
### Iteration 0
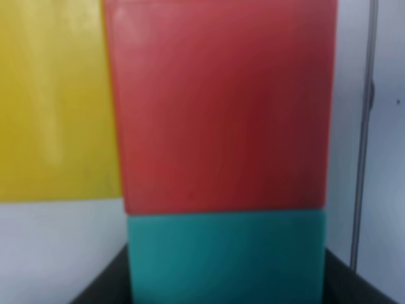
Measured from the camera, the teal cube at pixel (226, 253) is 8 centimetres away.
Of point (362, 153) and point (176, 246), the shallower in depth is point (176, 246).
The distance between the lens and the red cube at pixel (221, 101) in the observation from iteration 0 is 7 centimetres.

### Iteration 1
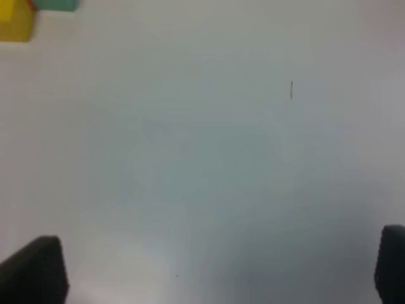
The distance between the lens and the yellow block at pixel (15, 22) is 38 centimetres.
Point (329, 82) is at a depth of 39 centimetres.
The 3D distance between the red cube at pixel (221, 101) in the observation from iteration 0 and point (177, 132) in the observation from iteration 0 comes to 1 centimetre.
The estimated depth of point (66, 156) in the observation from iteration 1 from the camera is 37 centimetres.
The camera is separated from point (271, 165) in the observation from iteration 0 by 8 centimetres.
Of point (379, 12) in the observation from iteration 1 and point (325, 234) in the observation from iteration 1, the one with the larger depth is point (379, 12) in the observation from iteration 1.
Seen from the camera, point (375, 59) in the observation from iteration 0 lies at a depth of 11 centimetres.
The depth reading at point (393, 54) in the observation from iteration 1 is 40 centimetres.
